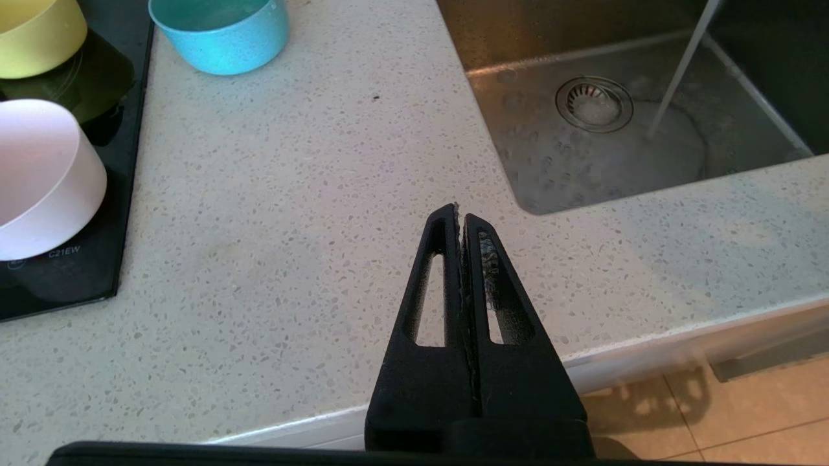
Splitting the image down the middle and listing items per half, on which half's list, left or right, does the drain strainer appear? right
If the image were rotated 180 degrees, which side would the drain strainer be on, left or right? left
